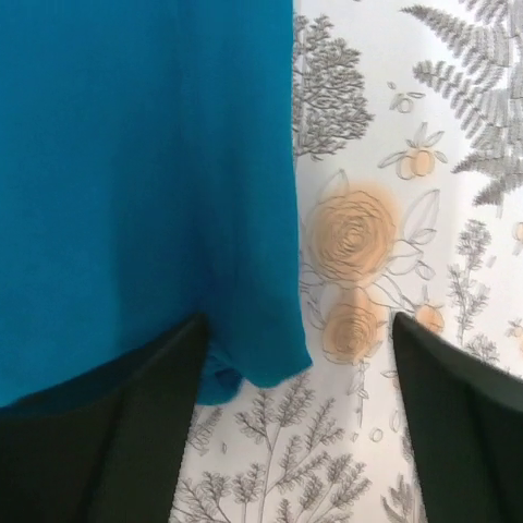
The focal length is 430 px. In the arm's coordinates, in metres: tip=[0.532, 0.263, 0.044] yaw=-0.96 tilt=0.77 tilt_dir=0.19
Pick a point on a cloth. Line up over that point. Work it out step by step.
Cloth: pixel (125, 201)
Where the gripper would land: (298, 321)
Offset right in the picture: about -0.053 m
Offset up in the picture: about 0.042 m
Picture right, in the arm's axes = (cos(yaw), sin(yaw)) = (cos(-0.96), sin(-0.96)) = (0.574, -0.819)
Picture up, in the arm's axes = (-sin(yaw), cos(yaw)) = (0.819, 0.574)
Move = offset right * picture right + offset up * picture up = -0.053 * (0.574, -0.819) + 0.042 * (0.819, 0.574) = (0.004, 0.068) m
Goal = tip + move = (0.532, 0.263) + (0.004, 0.068) = (0.536, 0.331) m
Distance to move = sqrt(0.004^2 + 0.068^2) = 0.068 m
Lined up to begin with (within 0.02 m)? 0.068 >= 0.02, so no
